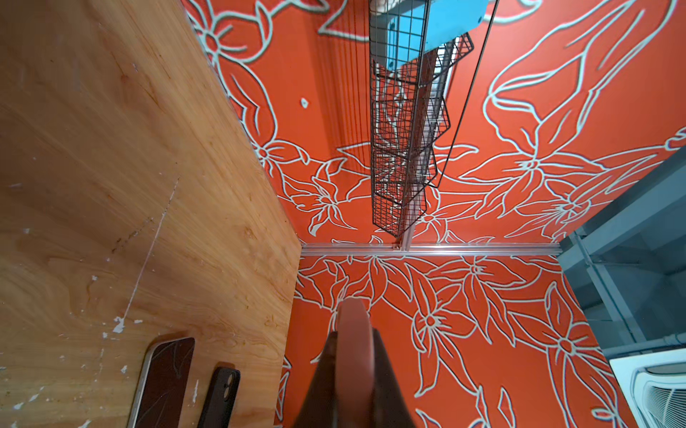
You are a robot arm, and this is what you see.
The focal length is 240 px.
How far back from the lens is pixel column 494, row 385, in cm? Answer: 68.1 cm.
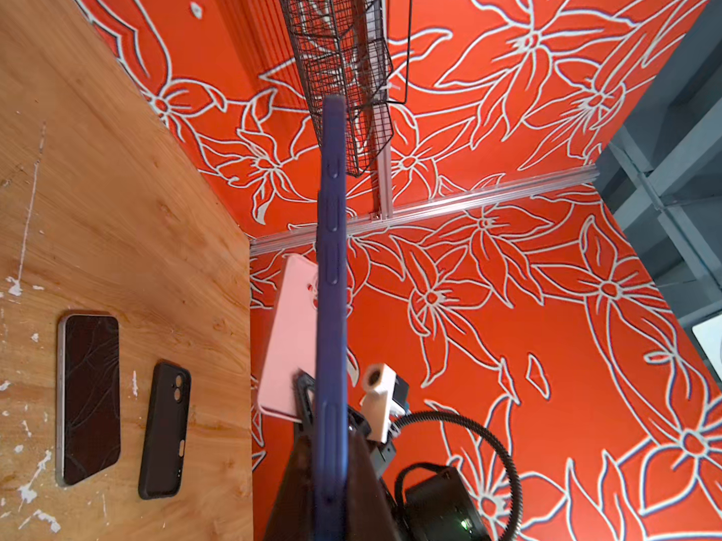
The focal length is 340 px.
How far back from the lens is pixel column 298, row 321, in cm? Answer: 37.6 cm.
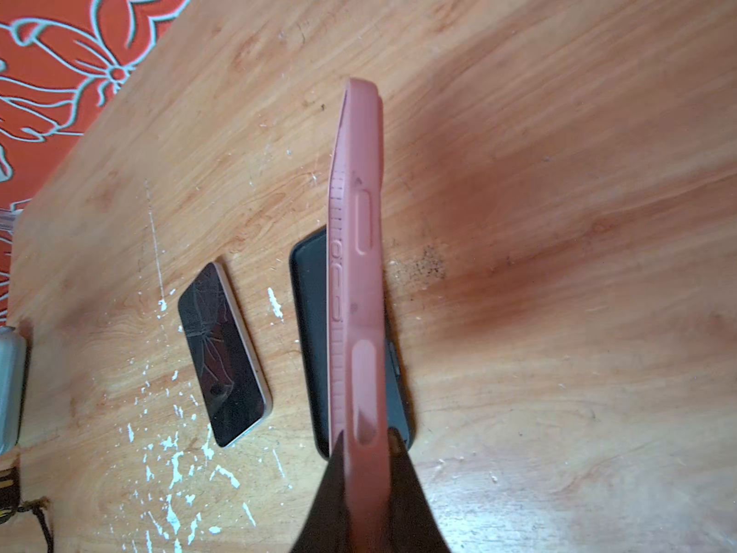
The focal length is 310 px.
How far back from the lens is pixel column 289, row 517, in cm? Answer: 23.2 cm.
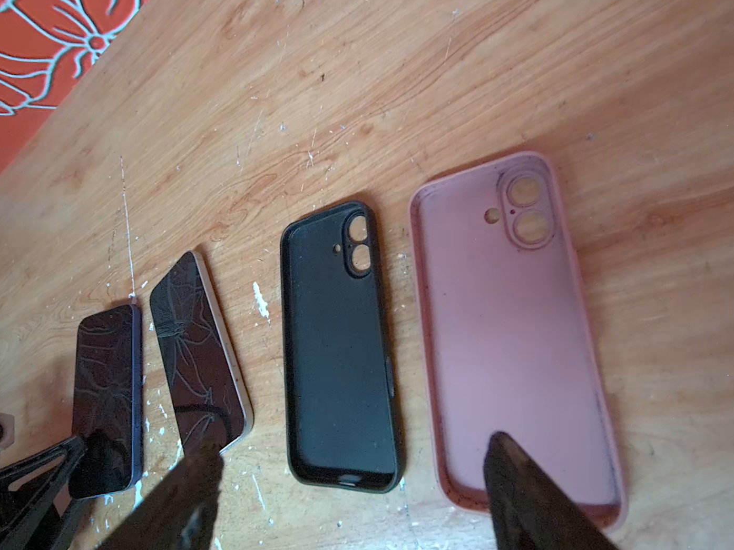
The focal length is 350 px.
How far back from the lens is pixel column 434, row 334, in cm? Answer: 19.0 cm.
